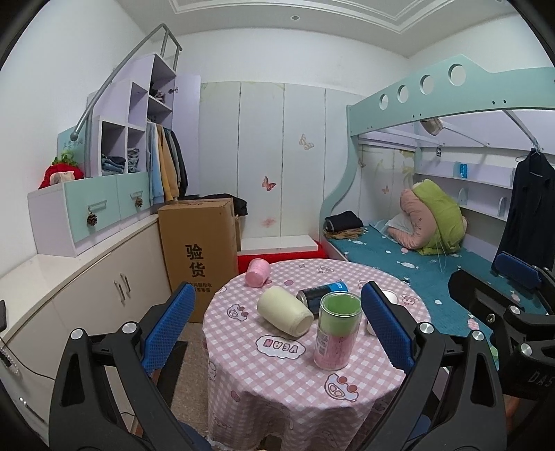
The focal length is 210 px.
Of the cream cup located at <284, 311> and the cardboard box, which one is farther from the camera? cardboard box
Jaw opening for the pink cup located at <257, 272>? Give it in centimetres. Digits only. 6.7
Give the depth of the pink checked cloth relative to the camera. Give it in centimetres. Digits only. 29.4
